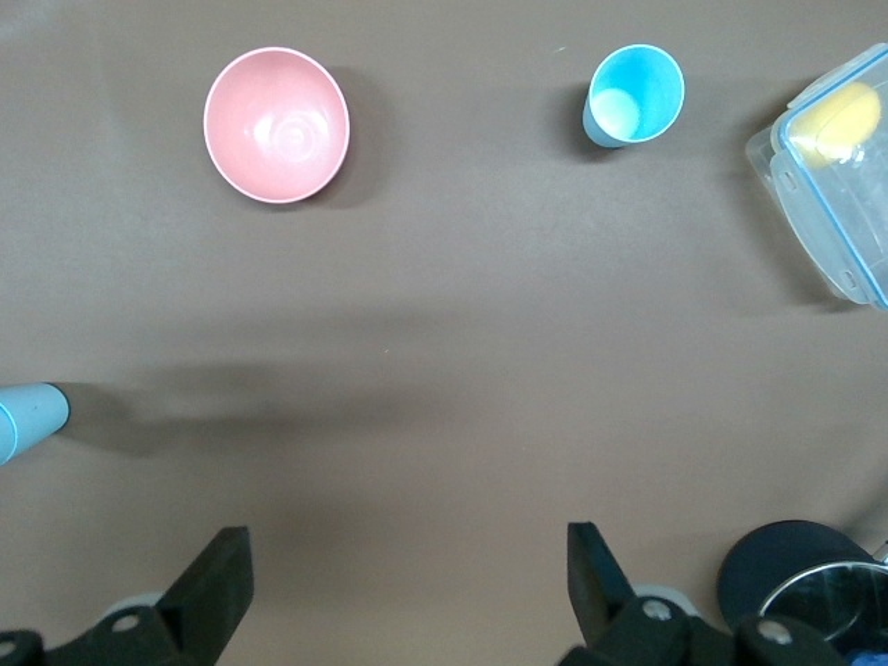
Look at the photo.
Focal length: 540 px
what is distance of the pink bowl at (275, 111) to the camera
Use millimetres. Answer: 513mm
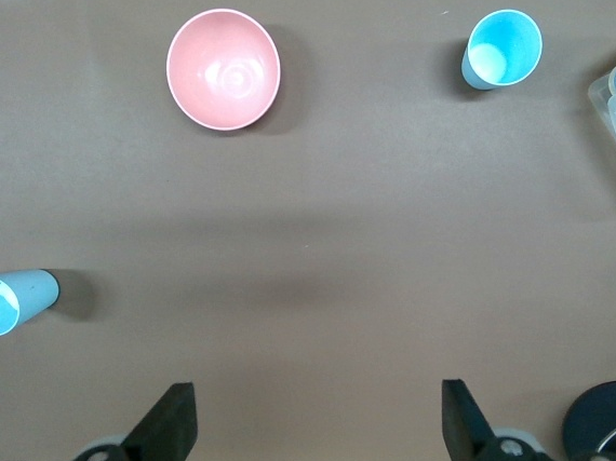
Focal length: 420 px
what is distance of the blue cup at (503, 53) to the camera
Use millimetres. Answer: 500mm
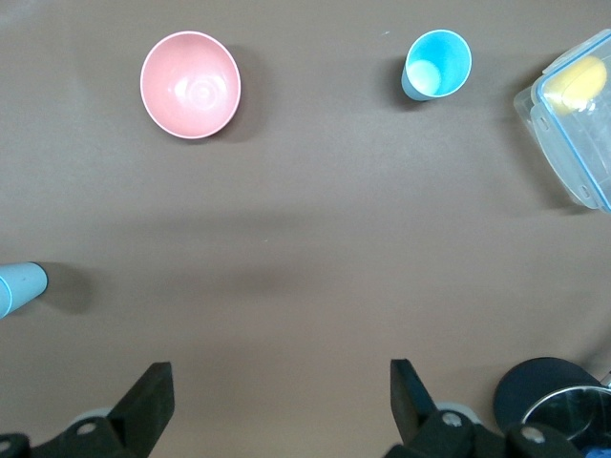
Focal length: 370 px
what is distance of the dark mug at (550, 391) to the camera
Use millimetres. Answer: 495mm
